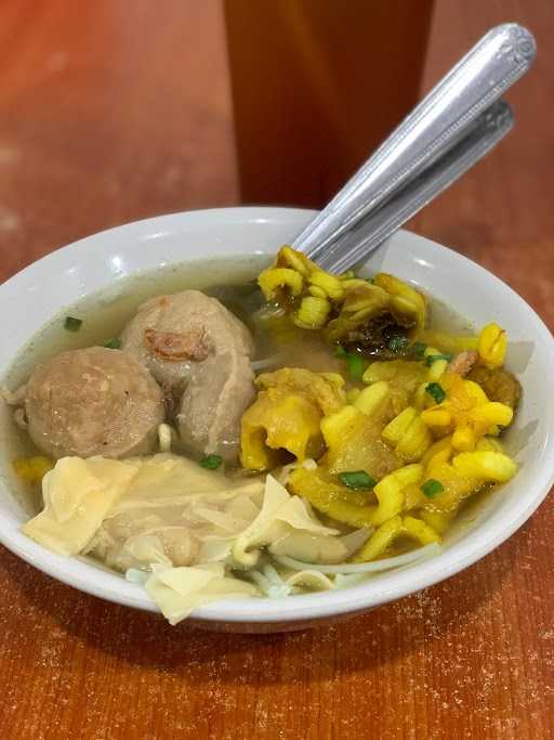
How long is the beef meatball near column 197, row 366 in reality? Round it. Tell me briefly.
I'd guess 5 cm.

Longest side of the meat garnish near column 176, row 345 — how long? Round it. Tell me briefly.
close to 2 cm

